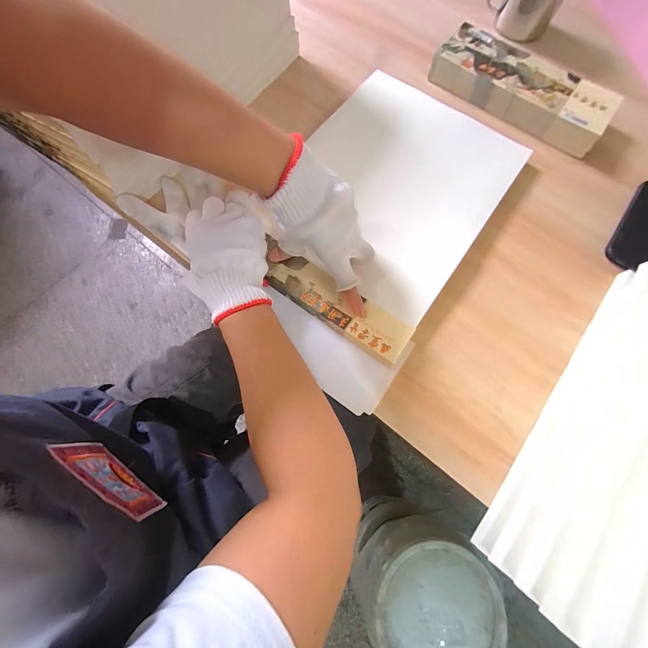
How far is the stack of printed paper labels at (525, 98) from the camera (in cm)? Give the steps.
Edge pixels: (439, 46), (605, 130)
Actual size ~ 28.2 cm
Size in the image = sqrt((605 - 439)**2 + (130 - 46)**2) = 186 px
Focal length ~ 310 px
Distance = focal length * actual size / size in the image = 310 * 28.2 / 186 = 47.0 cm
